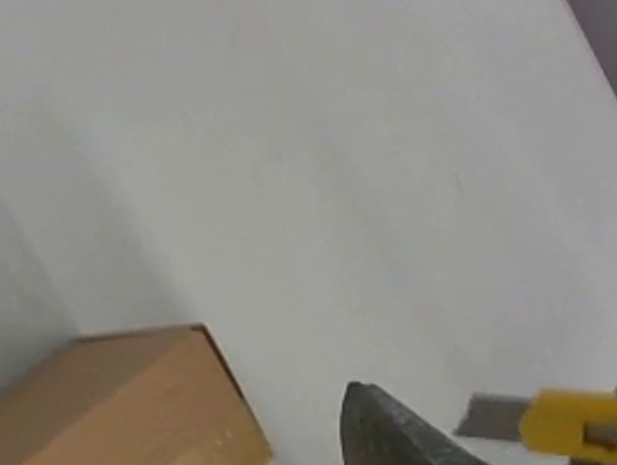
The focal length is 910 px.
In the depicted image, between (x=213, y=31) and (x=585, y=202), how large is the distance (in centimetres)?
28.3

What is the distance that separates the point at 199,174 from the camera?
39.8 cm

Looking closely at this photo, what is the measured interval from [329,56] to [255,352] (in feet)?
0.51

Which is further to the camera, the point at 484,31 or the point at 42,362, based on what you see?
the point at 484,31

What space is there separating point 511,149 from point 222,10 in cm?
20.8

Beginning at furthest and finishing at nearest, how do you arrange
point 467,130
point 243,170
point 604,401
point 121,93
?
1. point 467,130
2. point 243,170
3. point 121,93
4. point 604,401

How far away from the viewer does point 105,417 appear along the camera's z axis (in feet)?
0.81

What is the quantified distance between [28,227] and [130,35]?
0.10 metres

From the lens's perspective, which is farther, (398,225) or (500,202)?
(500,202)

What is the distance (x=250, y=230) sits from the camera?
1.354ft

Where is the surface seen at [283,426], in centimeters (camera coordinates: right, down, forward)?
(-1.2, 8.8, 40.9)

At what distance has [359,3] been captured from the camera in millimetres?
484

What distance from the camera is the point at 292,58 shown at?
44.6 centimetres

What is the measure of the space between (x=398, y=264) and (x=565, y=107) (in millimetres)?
185

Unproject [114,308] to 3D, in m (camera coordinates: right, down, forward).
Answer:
(-0.079, 0.031, 0.359)

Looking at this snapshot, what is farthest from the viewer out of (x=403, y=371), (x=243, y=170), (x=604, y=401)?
(x=403, y=371)

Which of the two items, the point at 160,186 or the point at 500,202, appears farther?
the point at 500,202

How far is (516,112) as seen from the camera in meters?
0.56

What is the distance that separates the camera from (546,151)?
0.57 meters

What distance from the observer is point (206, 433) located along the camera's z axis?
269 millimetres

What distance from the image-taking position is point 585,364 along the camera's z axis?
565 mm

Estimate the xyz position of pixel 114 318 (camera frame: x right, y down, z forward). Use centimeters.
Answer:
(-7.9, 3.5, 35.9)
